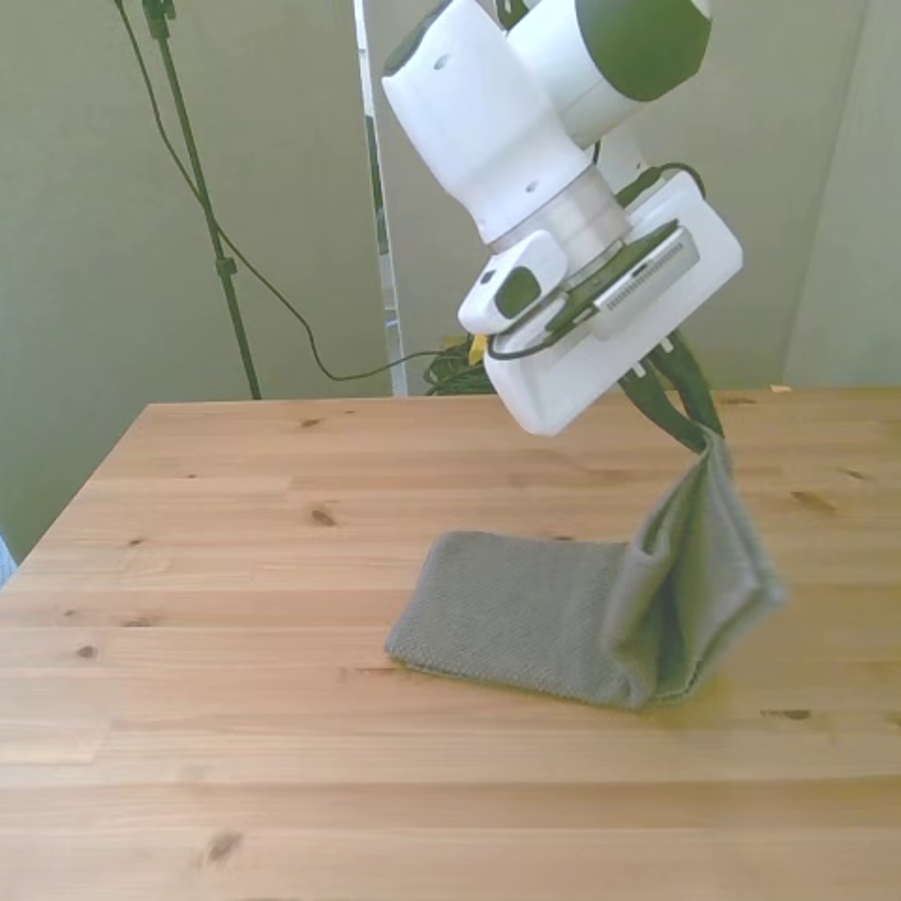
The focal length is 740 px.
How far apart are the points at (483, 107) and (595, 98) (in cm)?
9.1
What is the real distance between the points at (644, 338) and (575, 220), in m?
0.100
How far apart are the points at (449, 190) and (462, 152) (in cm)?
3.4
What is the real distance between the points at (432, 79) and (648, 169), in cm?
16.4
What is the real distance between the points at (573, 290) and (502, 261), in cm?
5.1
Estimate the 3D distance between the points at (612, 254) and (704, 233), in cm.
7.6
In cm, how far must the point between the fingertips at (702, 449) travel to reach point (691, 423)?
3.0
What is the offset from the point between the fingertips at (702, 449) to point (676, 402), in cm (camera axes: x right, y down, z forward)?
-2.6, -3.4, -2.3
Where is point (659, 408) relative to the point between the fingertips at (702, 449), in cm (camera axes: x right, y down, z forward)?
-3.9, -2.9, -2.6
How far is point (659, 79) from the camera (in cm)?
46.6
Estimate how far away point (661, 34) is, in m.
0.442
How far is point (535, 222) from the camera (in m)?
0.456
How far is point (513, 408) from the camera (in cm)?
49.4
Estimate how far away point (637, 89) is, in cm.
47.2
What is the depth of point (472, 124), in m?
0.437
